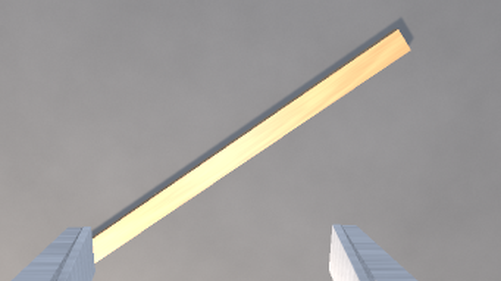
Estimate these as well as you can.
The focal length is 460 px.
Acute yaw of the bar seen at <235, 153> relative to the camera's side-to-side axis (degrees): 35
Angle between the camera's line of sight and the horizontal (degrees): 71
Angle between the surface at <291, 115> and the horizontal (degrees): 1
